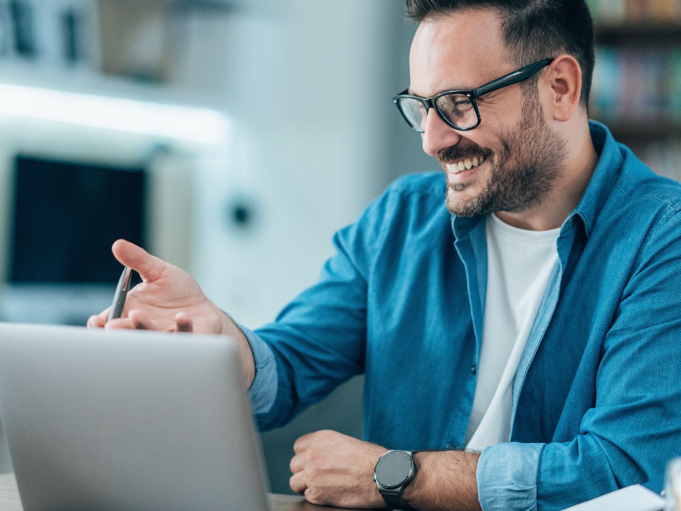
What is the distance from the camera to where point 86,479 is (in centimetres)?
84

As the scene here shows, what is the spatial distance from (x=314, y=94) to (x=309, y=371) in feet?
7.75

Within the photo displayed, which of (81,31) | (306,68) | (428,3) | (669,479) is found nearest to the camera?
(669,479)

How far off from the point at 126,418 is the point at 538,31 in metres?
0.91

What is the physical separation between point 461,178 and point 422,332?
0.85 ft

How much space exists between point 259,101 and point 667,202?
2.48 metres

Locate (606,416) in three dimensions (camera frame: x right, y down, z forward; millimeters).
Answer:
(327, 198, 1088)

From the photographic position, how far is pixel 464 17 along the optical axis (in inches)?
52.5

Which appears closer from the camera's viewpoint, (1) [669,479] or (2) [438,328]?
(1) [669,479]

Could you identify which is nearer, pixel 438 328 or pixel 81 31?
pixel 438 328

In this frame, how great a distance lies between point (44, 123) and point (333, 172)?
3.75 ft

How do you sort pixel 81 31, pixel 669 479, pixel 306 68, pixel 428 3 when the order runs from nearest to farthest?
pixel 669 479 → pixel 428 3 → pixel 81 31 → pixel 306 68

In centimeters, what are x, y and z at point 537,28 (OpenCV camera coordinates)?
(31, -35, 137)

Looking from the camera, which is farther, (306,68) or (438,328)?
(306,68)

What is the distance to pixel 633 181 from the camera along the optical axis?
1337 millimetres

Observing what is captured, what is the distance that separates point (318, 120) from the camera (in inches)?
143

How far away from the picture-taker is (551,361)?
127 centimetres

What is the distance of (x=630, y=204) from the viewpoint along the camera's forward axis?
128 cm

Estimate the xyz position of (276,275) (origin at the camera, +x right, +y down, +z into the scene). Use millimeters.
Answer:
(-261, 81, 3614)

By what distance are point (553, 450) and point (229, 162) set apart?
8.94 feet

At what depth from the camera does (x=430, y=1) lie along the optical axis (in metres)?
1.36

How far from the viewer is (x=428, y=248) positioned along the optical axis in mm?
1468

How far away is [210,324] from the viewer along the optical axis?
114cm
